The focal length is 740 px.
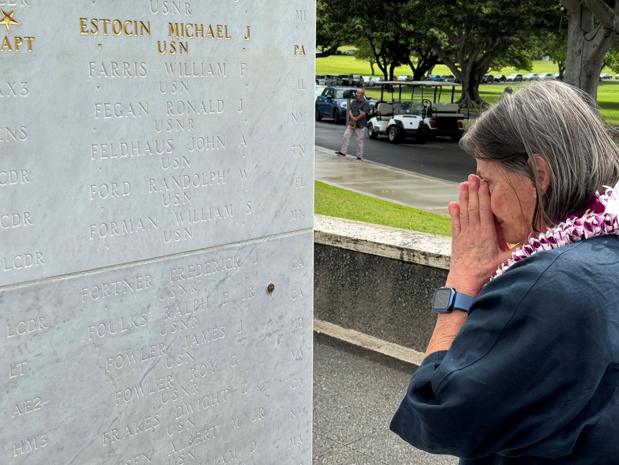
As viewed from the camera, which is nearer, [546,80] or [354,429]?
[546,80]

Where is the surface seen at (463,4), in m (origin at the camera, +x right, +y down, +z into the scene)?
(6.09, -9.00, 29.12)

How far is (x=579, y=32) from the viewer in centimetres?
1997

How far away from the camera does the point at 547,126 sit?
1759 millimetres

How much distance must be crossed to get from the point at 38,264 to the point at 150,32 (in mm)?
1001

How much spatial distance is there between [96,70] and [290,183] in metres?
1.09

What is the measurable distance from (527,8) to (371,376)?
25560 mm

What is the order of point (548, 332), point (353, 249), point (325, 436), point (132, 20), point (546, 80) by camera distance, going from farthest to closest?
point (353, 249)
point (325, 436)
point (132, 20)
point (546, 80)
point (548, 332)

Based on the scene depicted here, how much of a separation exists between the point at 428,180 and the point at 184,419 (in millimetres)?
15126

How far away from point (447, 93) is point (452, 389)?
37483 mm

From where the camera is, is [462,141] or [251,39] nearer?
[462,141]

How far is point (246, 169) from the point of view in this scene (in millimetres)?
3318

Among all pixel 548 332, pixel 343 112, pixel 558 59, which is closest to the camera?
pixel 548 332

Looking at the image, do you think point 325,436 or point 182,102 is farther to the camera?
point 325,436

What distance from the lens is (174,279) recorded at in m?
3.17

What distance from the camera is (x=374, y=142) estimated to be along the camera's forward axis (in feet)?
88.2

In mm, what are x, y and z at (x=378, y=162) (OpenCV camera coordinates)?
(1995, -2013, 21281)

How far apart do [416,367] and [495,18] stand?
25330mm

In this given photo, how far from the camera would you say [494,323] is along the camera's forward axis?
1.61 meters

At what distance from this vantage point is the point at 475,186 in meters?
1.99

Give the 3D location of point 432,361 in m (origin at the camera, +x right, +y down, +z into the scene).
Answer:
(0.30, 0.32, 1.82)

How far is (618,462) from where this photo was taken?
1.57 metres

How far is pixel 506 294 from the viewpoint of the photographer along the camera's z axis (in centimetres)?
161
